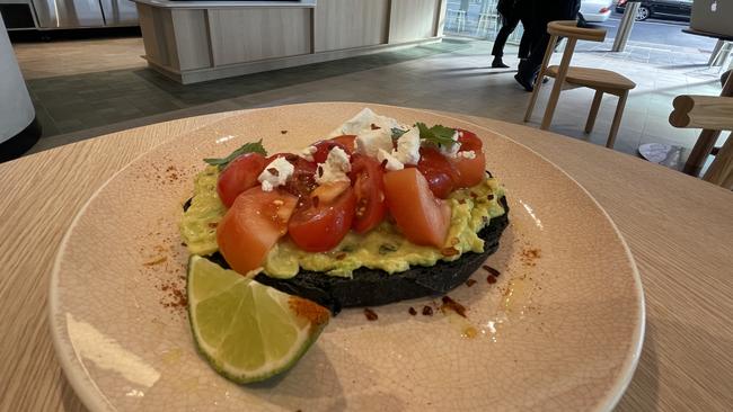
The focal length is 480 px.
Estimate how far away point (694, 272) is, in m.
0.199
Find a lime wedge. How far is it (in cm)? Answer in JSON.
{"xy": [248, 323], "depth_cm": 15.0}
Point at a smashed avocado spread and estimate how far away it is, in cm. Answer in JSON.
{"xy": [352, 244], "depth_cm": 19.8}
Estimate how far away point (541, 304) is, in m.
0.184
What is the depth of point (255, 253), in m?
0.182
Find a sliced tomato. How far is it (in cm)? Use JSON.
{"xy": [254, 226], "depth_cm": 18.6}
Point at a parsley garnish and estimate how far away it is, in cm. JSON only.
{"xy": [238, 153], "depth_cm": 23.0}
